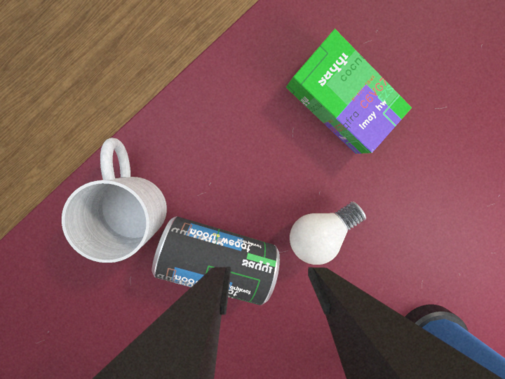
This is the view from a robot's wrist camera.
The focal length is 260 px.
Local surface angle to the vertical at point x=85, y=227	1°
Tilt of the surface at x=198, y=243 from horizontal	39°
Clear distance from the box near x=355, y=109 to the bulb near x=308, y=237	5.6cm
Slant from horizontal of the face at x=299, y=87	89°
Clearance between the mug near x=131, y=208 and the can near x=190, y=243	1.1cm
